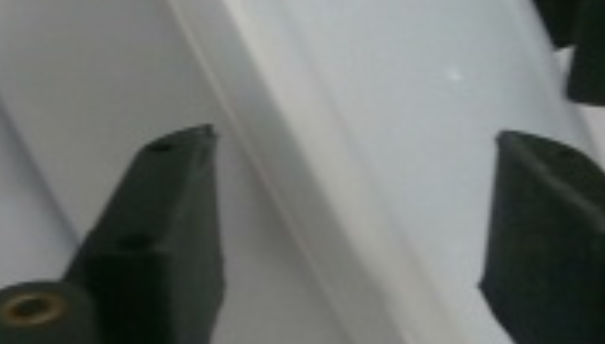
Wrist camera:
Prompt: What's the camera's distance to the lid near 348,56? I need it in centimeters.
Response: 11.7 centimetres

Prompt: I want to know how far the point at 462,273 is from the camera. I need it in centimeters.
Response: 11.4 centimetres

Prompt: How far is the point at 139,8 from where the picture was taken? I need it in centimeters.
Response: 11.0 centimetres

Prompt: For the point at 77,215 and the point at 520,63, whose distance to the camera is larger?
Response: The point at 520,63

Prompt: Let me know the depth of the point at 328,77. I need it in centimeters.
Response: 11.1 centimetres

Prompt: Find out if the point at 489,67 is farther than 20 centimetres from the camera
Yes or no?
Response: No

Prompt: Could you estimate how far the point at 469,325 is from the camera? I need it in centimeters.
Response: 11.7 centimetres

Prompt: Can you estimate how far the point at 520,63 is from the lid near 348,56? I need it in centimeters.
Response: 6.8 centimetres

